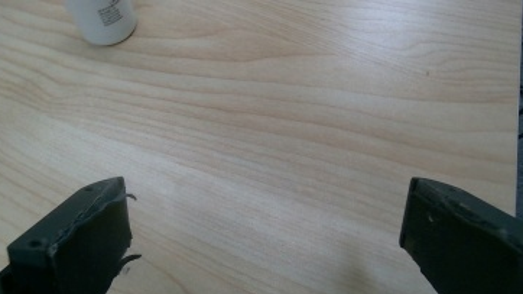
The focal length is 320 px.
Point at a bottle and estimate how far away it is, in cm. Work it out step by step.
Position in the image: (104, 18)
Endpoints: (75, 22), (136, 22)
Apparent size = 136 - 75 = 61 px
Actual size ~ 2.9 cm
Distance from the camera = focal length * actual size / apparent size = 320 * 2.9 / 61 = 15.2 cm
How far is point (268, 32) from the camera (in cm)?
16.6
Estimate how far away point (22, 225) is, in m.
0.124
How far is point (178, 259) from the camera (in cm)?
11.7
